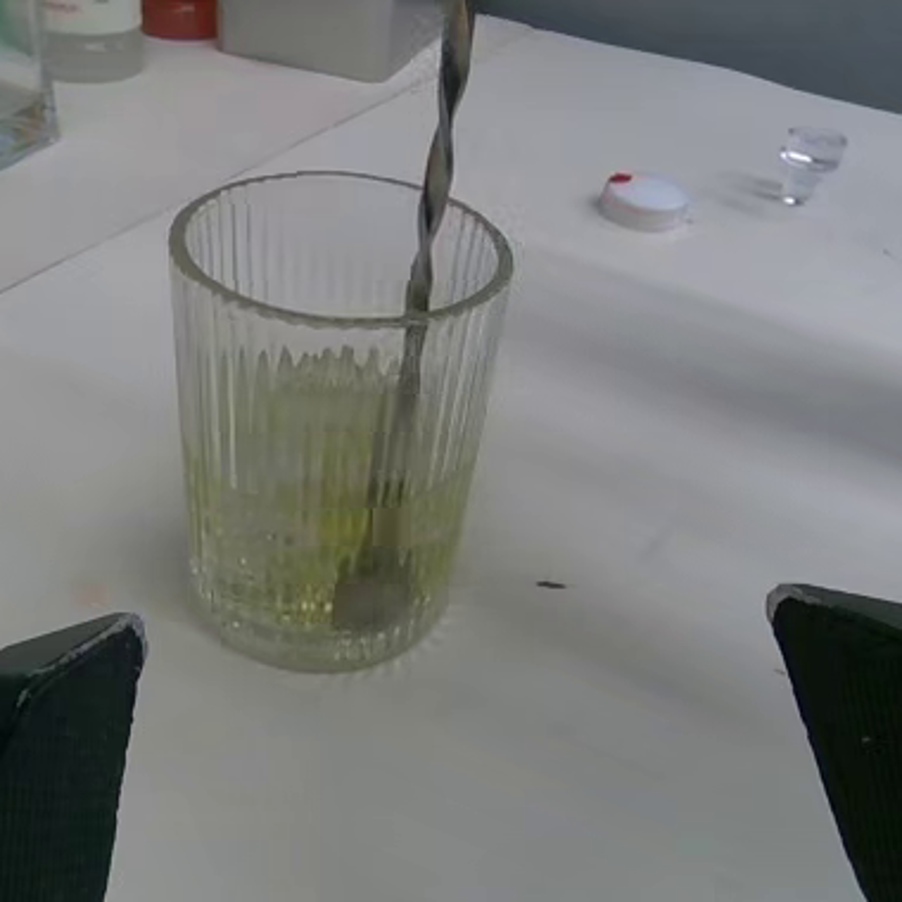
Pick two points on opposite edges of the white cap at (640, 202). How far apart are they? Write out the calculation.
True size ≈ 3.8 cm
Endpoints: (601, 193), (684, 213)
Size in the image = sqrt((684 - 601)^2 + (213 - 193)^2) = 85 px
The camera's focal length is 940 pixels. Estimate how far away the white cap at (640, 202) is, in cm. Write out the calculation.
Depth = focal length * true size / size in the image = 940 * 3.8 / 85 = 42.0 cm
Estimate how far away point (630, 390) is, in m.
0.321
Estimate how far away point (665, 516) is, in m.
0.275
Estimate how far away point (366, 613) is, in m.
0.210
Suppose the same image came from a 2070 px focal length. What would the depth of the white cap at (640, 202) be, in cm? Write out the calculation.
Depth = focal length * true size / size in the image = 2070 * 3.8 / 85 = 92.5 cm
